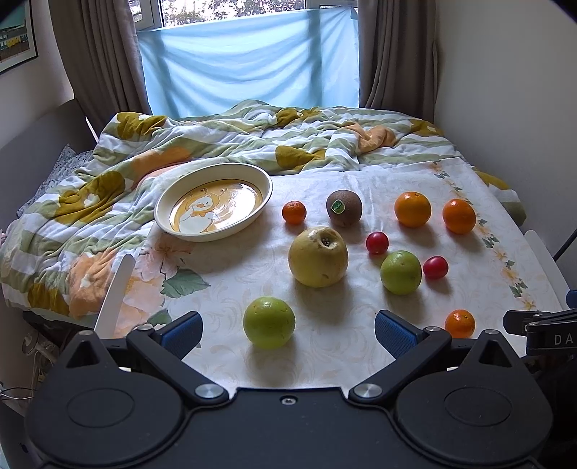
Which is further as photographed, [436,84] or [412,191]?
[436,84]

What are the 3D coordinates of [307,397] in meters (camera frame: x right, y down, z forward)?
(0.005, 0.036, 0.060)

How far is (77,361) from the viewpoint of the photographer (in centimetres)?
6.7

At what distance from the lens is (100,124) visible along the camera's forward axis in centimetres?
120.2

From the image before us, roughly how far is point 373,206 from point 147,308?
14.32 inches

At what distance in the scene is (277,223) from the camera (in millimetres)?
396

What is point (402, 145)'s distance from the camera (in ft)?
3.047

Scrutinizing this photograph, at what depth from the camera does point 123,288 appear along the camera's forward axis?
0.312 meters

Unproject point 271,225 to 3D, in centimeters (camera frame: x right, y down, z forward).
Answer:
(-2.5, -3.9, 39.5)

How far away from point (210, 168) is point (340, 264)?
320 mm

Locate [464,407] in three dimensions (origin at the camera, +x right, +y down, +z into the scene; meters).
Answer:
(0.043, 0.038, 0.047)

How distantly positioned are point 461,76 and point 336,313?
4.302 feet

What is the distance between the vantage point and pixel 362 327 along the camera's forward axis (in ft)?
0.906

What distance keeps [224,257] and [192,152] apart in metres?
0.731

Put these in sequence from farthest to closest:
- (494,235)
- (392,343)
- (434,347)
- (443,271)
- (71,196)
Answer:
(71,196) > (494,235) > (443,271) > (392,343) > (434,347)

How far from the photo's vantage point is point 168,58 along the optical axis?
3.798 feet

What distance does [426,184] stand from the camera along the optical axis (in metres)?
0.450

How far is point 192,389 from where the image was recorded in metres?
0.061

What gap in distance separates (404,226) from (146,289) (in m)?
0.381

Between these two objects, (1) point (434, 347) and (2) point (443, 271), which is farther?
(2) point (443, 271)

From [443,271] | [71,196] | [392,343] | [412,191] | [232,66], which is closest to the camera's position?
[392,343]

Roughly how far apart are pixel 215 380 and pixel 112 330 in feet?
0.499

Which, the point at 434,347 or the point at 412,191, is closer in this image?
the point at 434,347
